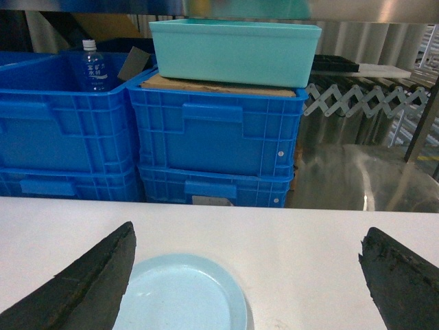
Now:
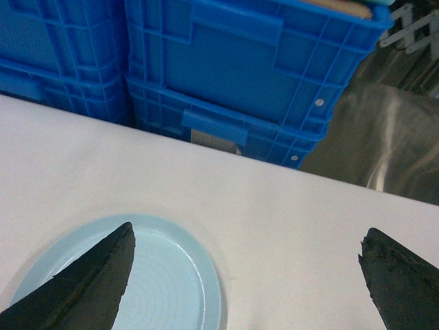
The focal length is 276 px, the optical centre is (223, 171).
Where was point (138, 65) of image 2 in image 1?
[147, 155]
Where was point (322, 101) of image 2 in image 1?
[282, 152]
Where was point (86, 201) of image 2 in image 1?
hidden
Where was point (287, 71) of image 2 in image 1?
[252, 137]
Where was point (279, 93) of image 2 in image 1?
[251, 153]
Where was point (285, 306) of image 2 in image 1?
[294, 300]
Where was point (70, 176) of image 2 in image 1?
hidden
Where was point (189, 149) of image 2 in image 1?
[194, 208]
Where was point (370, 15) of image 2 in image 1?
[294, 94]
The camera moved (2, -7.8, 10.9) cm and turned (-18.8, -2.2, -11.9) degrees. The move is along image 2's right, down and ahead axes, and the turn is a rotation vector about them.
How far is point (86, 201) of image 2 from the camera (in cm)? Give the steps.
In image 1: hidden, so can't triangulate
Depth by eye: about 32.8 cm
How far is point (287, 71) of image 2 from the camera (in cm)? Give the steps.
In image 1: (252, 137)
Lens distortion: small
Without the rotation = (252, 137) rotated by (18.8, 2.2, 11.9) degrees = (283, 47)
Disparity in y = 47 - 71 = -24 px
Pixels from centre = 47 - 171 = -124 px
Depth = (focal length * move down - pixels from centre * move ahead) / disparity = (276 * (-7.8) - (-124) * 10.9) / (-24) = (-2152.8 - (-1351.6)) / (-24) = -801.2 / (-24) = 33.4 cm
